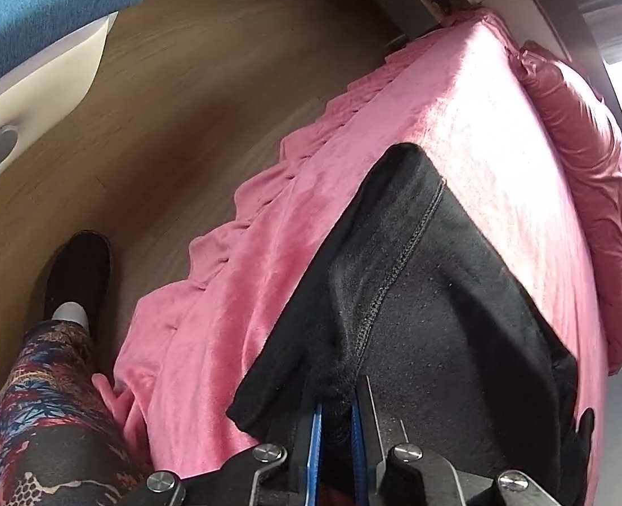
So which is further, the wooden floor at column 173, row 84 or the pants at column 455, row 303? The wooden floor.
Of the dark pink pillow at column 591, row 135 and pixel column 431, row 368, which lies nearer to the camera? Pixel column 431, row 368.
In this picture, how far from the camera is pixel column 474, row 403? Use millimetres. 194 mm.
Now determine: pixel column 478, row 371 or pixel column 212, row 378, which is farther from the camera? Pixel column 478, row 371.
How much more distant from the viewpoint is pixel column 184, row 125 than pixel column 273, row 228? Use millimetres. 351 mm.
Distance, the pants at column 455, row 303 to the dark pink pillow at column 591, row 135? Use millimetres. 1121 mm.
distance camera pixel column 151, row 174
Use millimetres. 586 mm.
need distance pixel column 184, row 125 to the wooden floor at column 173, row 84
Use millimetres. 112 mm.
